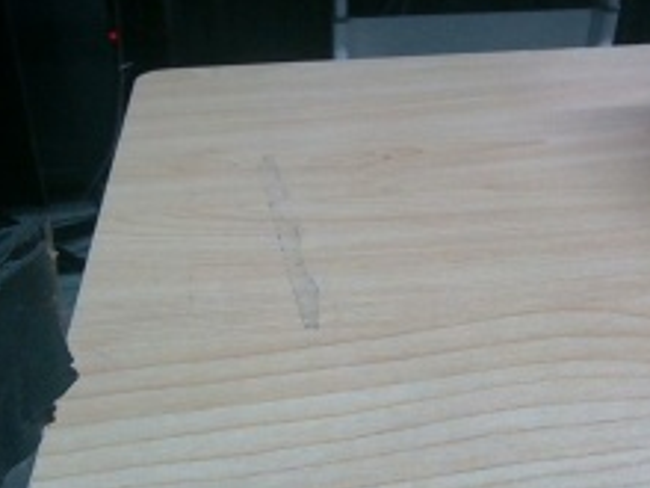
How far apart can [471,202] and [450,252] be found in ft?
0.160

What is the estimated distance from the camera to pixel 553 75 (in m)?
0.499

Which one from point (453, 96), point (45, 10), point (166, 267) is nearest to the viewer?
point (166, 267)

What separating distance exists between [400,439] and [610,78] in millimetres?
382

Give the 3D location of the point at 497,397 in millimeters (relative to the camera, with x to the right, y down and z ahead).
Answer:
(61, 55, 230)

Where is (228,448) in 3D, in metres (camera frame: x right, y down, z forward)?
(-0.032, 0.067, 0.213)

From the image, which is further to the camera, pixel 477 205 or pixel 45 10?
pixel 45 10

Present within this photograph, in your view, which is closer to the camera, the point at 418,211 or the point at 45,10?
the point at 418,211

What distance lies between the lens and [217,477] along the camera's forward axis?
0.204m

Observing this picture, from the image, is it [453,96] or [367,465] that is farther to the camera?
[453,96]

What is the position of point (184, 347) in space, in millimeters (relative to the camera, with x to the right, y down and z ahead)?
(-56, 41, 254)

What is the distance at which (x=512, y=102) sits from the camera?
1.493 feet

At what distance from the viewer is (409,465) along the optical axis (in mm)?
206

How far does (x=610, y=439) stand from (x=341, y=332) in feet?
0.338

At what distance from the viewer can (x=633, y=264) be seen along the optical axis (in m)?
0.293

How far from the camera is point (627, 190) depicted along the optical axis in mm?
346

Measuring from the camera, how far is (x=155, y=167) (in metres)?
0.383

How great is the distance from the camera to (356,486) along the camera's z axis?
0.201 meters

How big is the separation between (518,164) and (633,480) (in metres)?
0.213

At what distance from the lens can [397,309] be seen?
27.1 cm

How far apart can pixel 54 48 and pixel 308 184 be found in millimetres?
1185

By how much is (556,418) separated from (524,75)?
1.142 feet

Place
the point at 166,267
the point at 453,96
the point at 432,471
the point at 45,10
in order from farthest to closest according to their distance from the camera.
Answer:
the point at 45,10, the point at 453,96, the point at 166,267, the point at 432,471
